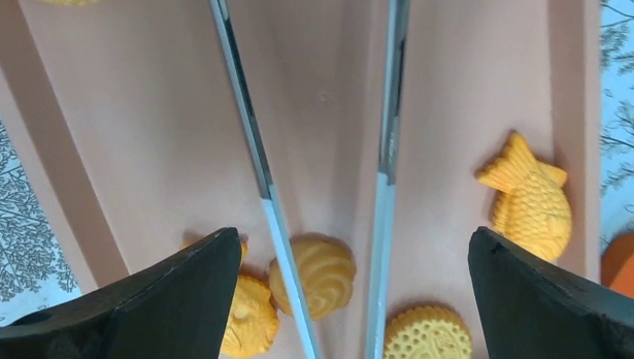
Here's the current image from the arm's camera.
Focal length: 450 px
how far is it pixel (320, 3) to the pink tray located at (171, 103) Answer: 7.3 cm
Distance from pixel (607, 167) to pixel (571, 224)? Answer: 5.4 cm
Which one is farther, camera-wise: pixel (61, 10) or pixel (607, 167)? Answer: pixel (607, 167)
How far into the scene is the pink tray located at (171, 103), counting from the camera? Answer: 18.9 cm
What's the range from the camera to pixel (66, 0)? Answer: 16.4 cm
Tell me the distance between the camera and pixel (437, 168). Answer: 20.4 cm
Find the depth of pixel (510, 123). Answer: 20.0 cm
Work out how far pixel (571, 224) is from the camera's viewpoint. Answer: 20.3 cm
